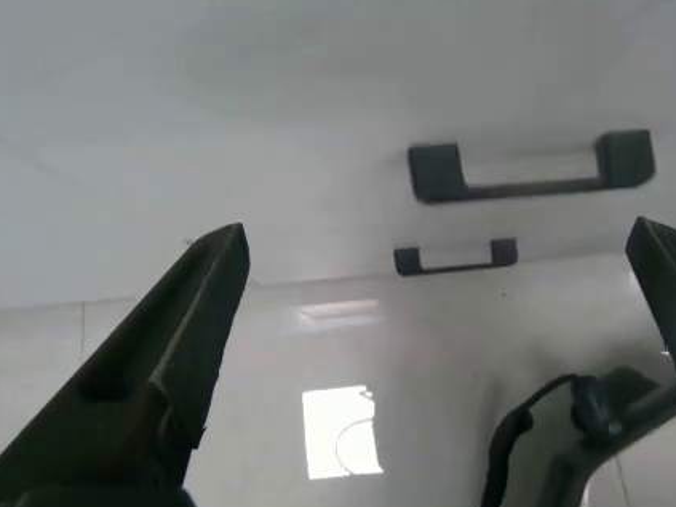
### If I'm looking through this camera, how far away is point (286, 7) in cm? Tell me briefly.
Estimated at 17.4 centimeters.

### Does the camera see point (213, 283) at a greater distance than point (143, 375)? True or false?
true

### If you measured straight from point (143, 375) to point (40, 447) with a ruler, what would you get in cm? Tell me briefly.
Straight line: 1.8 centimeters.

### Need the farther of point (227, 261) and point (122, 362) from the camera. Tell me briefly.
Point (227, 261) lies farther out.

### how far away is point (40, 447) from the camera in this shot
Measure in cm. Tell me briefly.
About 7.6 centimeters from the camera.

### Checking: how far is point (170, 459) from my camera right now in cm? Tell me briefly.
9.1 centimeters from the camera.

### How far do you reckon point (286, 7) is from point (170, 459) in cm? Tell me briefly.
Close to 14.1 centimeters.

